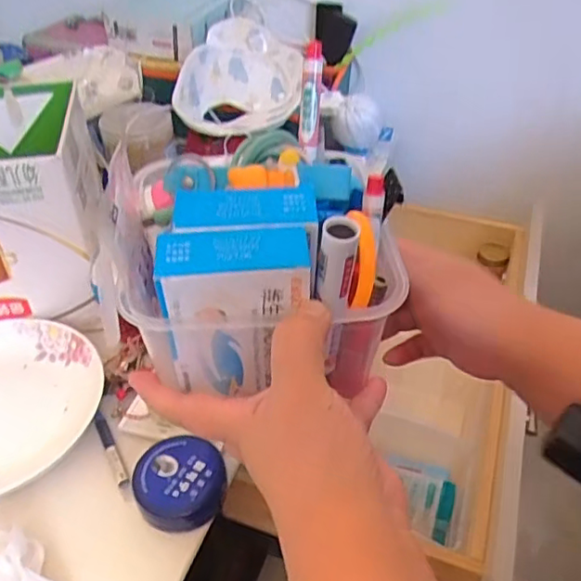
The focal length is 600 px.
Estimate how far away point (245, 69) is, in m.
0.738
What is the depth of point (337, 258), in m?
0.273
